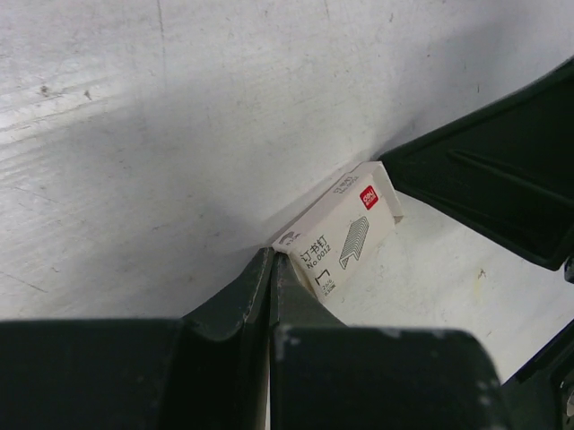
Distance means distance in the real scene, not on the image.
Query: Checking: how far is the point at (365, 305) from the point at (485, 70)? Tell me briefly.
Result: Straight line: 14.7cm.
Query: What's the distance from my viewpoint to the point at (535, 270)? Tell me briefly.
Result: It's 26.0cm away.
Query: checking depth order, the point at (365, 305) or the point at (253, 184) nearer the camera? Tell me briefly.
Result: Closer: the point at (253, 184)
Query: Need the farther of the point at (485, 70) and the point at (157, 56) from the camera. Tell me briefly.
Result: My answer is the point at (485, 70).
Query: Distance between the point at (535, 270) and the point at (253, 184) please
Tell me briefly.
Result: The distance is about 23.7cm.
Query: Distance of the point at (508, 179) from the lens? Tell me briefly.
Result: Somewhere near 12.8cm.
